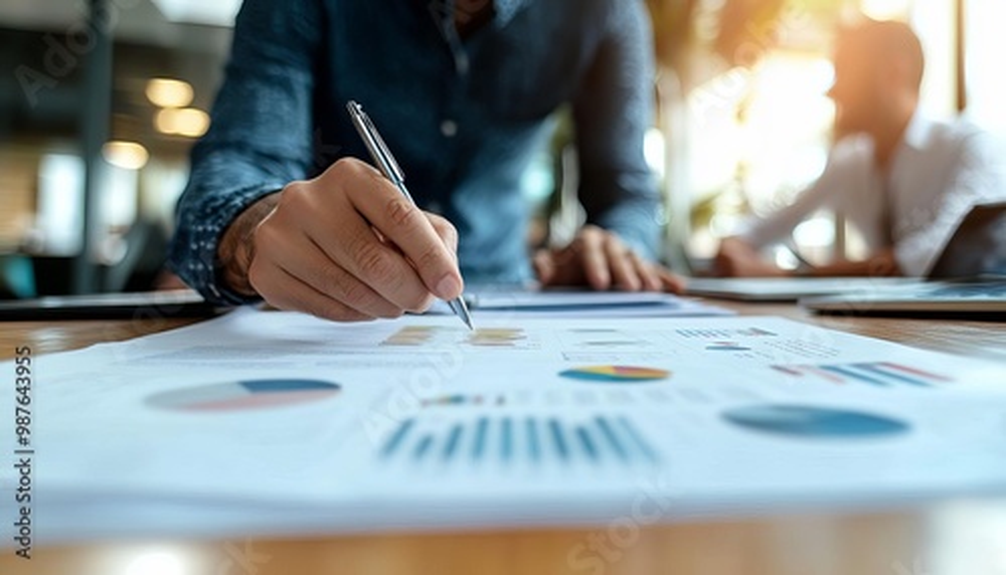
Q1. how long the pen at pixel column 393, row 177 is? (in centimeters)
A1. 13.0 cm.

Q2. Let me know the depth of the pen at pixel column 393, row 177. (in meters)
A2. 0.434 m.

